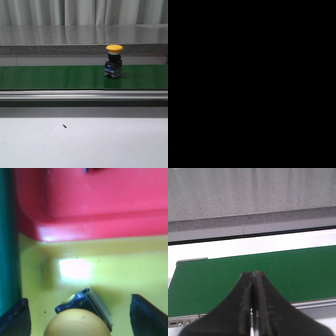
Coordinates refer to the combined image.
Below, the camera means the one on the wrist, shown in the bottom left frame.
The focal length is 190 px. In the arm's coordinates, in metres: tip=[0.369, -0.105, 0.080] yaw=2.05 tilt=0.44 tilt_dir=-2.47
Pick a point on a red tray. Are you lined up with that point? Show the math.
Red tray: at (118, 203)
Where the gripper would land: (83, 312)
Error right in the image ~ 0.030 m
Error up in the image ~ 0.085 m
Image right, in the arm's axes = (cos(yaw), sin(yaw)) = (cos(2.05), sin(2.05)) = (-0.461, 0.887)
Image up, in the arm's axes = (-sin(yaw), cos(yaw)) = (-0.887, -0.461)
Move = error right * image right + error up * image up = 0.030 * (-0.461, 0.887) + 0.085 * (-0.887, -0.461) = (-0.089, -0.013) m
Goal = tip + move = (0.369, -0.105) + (-0.089, -0.013) = (0.280, -0.118) m
Length of the move = sqrt((-0.089)**2 + (-0.013)**2) = 0.090 m
Lined up (within 0.02 m)? 0.090 >= 0.02, so no
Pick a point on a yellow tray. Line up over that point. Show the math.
Yellow tray: at (159, 274)
Where the gripper would land: (83, 312)
Error right in the image ~ 0.063 m
Error up in the image ~ 0.020 m
Image right, in the arm's axes = (cos(yaw), sin(yaw)) = (cos(2.05), sin(2.05)) = (-0.461, 0.887)
Image up, in the arm's axes = (-sin(yaw), cos(yaw)) = (-0.887, -0.461)
Move = error right * image right + error up * image up = 0.063 * (-0.461, 0.887) + 0.020 * (-0.887, -0.461) = (-0.047, 0.047) m
Goal = tip + move = (0.369, -0.105) + (-0.047, 0.047) = (0.322, -0.058) m
Length of the move = sqrt((-0.047)**2 + 0.047**2) = 0.066 m
Lined up before moving (within 0.02 m)? 0.066 >= 0.02, so no
